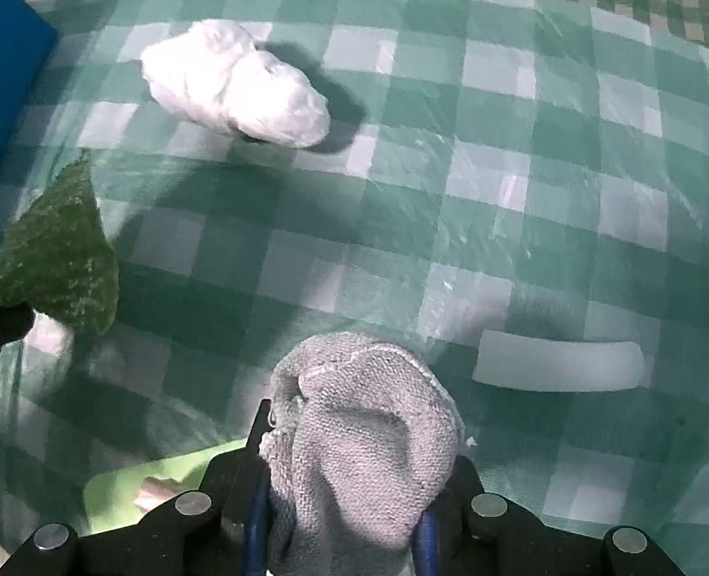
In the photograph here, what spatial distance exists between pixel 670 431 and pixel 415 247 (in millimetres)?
142

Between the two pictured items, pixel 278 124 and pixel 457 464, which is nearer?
pixel 457 464

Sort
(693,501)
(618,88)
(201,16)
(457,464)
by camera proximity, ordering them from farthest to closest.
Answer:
(201,16) → (618,88) → (693,501) → (457,464)

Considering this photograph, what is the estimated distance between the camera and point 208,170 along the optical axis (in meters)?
0.222

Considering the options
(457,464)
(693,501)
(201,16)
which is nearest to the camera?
(457,464)

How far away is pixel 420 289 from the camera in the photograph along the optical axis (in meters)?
0.197

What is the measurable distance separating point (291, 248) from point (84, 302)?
9.3cm

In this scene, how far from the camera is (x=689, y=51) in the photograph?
19.3 cm

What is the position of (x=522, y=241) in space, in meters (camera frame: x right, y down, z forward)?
(0.072, -0.020, 0.193)

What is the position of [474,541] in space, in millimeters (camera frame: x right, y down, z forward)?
(22, 46, 76)

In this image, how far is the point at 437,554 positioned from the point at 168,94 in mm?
208

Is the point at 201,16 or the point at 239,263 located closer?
the point at 239,263

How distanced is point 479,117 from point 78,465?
0.872 feet

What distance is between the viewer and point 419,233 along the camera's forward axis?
0.658 feet

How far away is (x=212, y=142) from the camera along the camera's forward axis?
8.83 inches

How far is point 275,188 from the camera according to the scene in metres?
0.214

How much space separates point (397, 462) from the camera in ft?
0.283

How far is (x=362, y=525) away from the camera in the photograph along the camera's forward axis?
8.5 centimetres

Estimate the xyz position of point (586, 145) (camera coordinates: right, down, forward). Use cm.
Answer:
(10.8, -6.6, 19.6)

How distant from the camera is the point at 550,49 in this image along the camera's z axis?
20.6 cm

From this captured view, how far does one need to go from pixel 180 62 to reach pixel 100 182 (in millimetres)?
90

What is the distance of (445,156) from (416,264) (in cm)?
5.2
